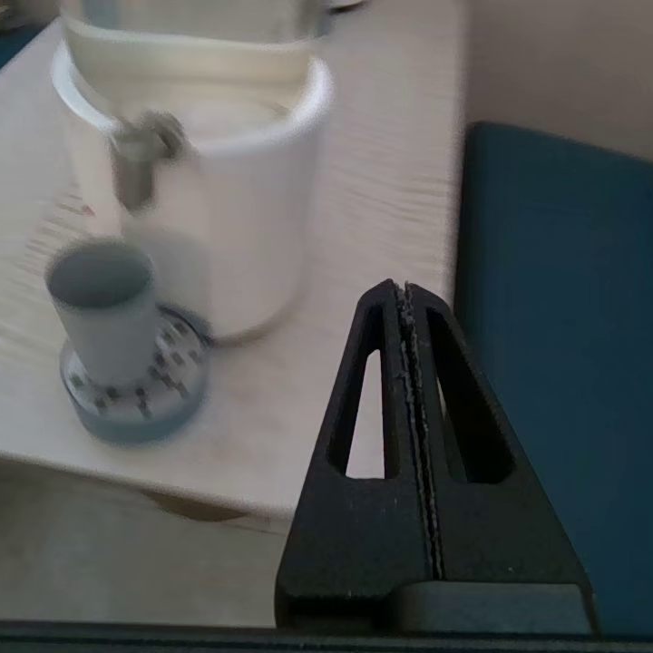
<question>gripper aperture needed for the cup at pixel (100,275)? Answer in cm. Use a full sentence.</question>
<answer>The cup at pixel (100,275) has a width of 6.7 cm.</answer>
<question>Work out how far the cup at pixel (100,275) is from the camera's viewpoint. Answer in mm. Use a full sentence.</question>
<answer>The depth of the cup at pixel (100,275) is 435 mm.</answer>
